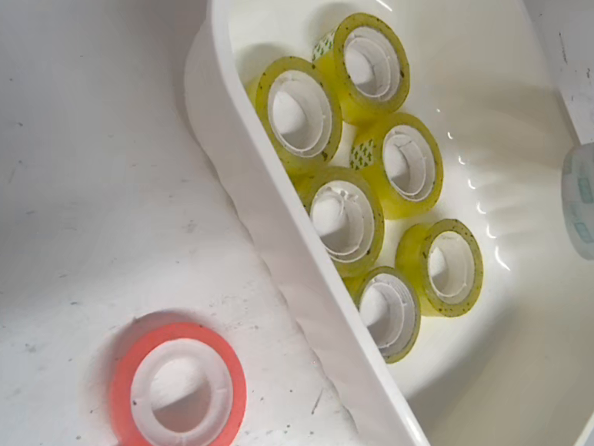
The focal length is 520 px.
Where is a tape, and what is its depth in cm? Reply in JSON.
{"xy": [438, 259], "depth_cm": 28.5}
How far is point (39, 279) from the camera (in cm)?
18.5
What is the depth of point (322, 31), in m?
0.26
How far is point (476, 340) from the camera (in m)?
0.30
